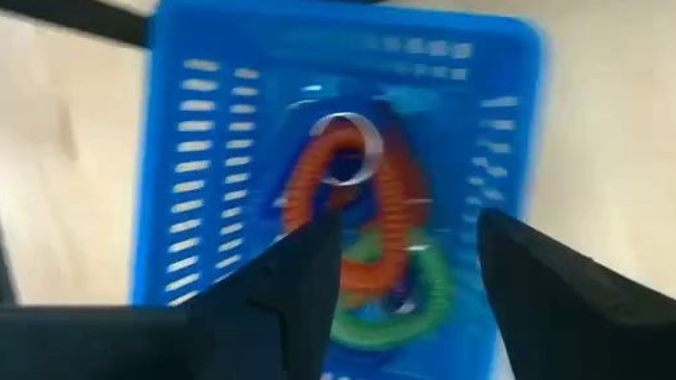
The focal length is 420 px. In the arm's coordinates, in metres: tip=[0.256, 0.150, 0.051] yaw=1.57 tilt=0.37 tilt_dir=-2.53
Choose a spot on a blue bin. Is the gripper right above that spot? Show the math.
Blue bin: pixel (201, 134)
Going straight down, the gripper lands at: (438, 186)
Offset right in the image: about -0.080 m
Offset up in the image: about 0.021 m
Image right, in the arm's axes = (cos(yaw), sin(yaw)) = (cos(1.57), sin(1.57)) = (0.001, 1.000)
Image up, in the arm's axes = (-sin(yaw), cos(yaw)) = (-1.000, 0.001)
Move = offset right * image right + offset up * image up = -0.080 * (0.001, 1.000) + 0.021 * (-1.000, 0.001) = (-0.021, -0.080) m
New position = tip + move = (0.256, 0.150) + (-0.021, -0.080) = (0.235, 0.070) m
Distance to move = sqrt((-0.021)^2 + (-0.080)^2) = 0.083 m
Lined up (within 0.02 m)? 0.083 >= 0.02, so no
